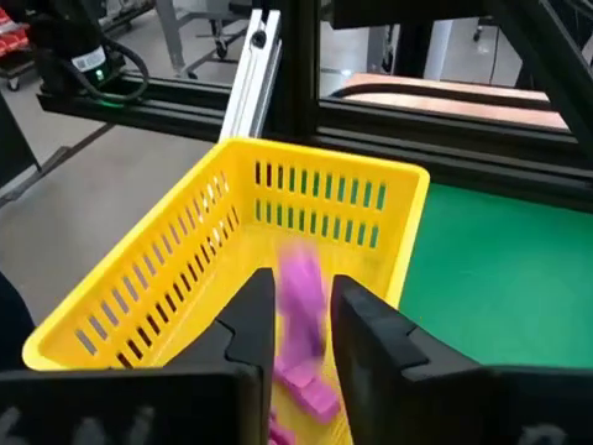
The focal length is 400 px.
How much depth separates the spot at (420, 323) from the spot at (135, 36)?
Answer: 2524 millimeters.
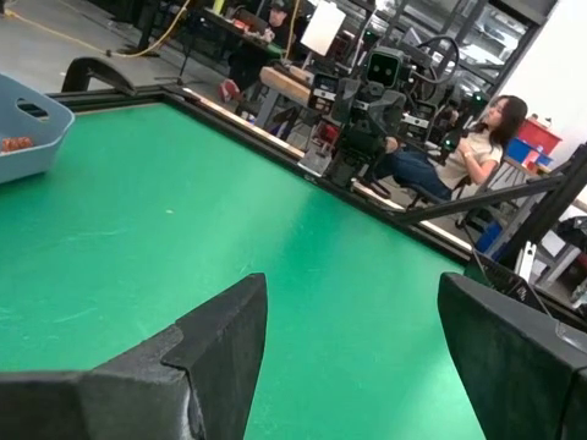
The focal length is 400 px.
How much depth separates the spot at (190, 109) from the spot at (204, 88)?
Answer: 3004 millimeters.
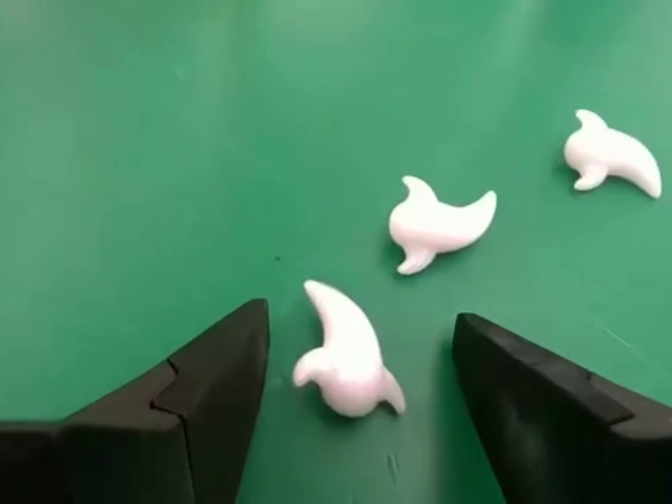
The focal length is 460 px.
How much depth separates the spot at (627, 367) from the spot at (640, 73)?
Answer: 50 millimeters.
